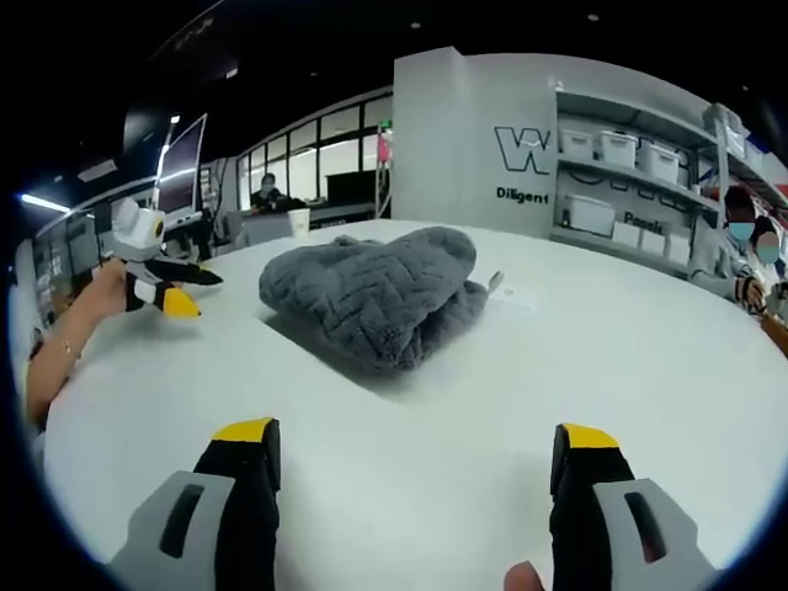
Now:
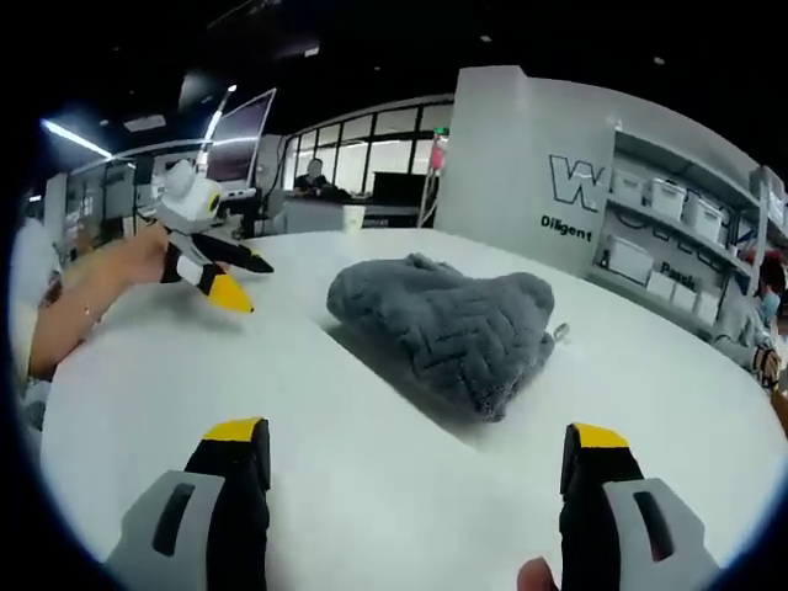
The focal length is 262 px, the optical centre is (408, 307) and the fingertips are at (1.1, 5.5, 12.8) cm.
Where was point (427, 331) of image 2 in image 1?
[332, 295]
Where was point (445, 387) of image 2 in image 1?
[349, 342]
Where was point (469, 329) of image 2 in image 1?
[367, 284]
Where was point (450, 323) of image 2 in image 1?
[349, 283]
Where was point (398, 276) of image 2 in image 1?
[314, 256]
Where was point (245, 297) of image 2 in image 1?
[194, 305]
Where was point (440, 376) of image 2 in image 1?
[344, 332]
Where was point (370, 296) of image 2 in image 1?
[288, 278]
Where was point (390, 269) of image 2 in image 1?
[311, 251]
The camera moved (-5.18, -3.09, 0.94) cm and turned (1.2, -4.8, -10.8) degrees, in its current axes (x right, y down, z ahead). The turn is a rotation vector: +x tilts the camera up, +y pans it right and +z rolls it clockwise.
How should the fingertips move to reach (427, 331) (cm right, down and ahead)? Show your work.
Match in image 1: (332, 295)
Lens distortion: small
With the camera's turn undone = (332, 295) rotated by (-1.2, 4.8, 10.8) degrees = (358, 289)
Disparity in x = 358 - 427 = -69 px
Pixels from centre = 358 - 408 = -50 px
Depth = (focal length * move right - pixels from centre * move ahead) / disparity = (262 * (-5.18) - (-50) * 0.94) / (-69) = (-1357.16 - (-47)) / (-69) = -1310.16 / (-69) = 19.0 cm
Right of the camera = (x - centre x) * depth / focal length = (427 - 408) * 19.0 / 262 = 1.4 cm
Down from the camera = (y - centre y) * depth / focal length = (331 - 307) * 19.0 / 262 = 1.7 cm
From the fingertips = (right, down, depth) - fingertips = (1.4, 1.7, 19.0) - (1.1, 5.5, 12.8) = (0.3, -3.8, 6.2) cm
Between the fingers? no
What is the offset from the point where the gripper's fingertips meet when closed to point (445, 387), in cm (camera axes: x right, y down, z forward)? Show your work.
Match in image 1: (349, 342)
Lens distortion: small
With the camera's turn undone = (349, 342) rotated by (-1.2, 4.8, 10.8) degrees = (366, 337)
Disparity in x = 366 - 445 = -79 px
Pixels from centre = 366 - 408 = -42 px
Depth = (focal length * move right - pixels from centre * move ahead) / disparity = (262 * (-5.18) - (-42) * 0.94) / (-79) = (-1357.16 - (-39.48)) / (-79) = -1317.68 / (-79) = 16.7 cm
Right of the camera: about 2.5 cm
Down from the camera: about 5.3 cm
From the fingertips = (right, down, depth) - fingertips = (2.5, 5.3, 16.7) - (1.1, 5.5, 12.8) = (1.4, -0.2, 3.9) cm
Between the fingers? no
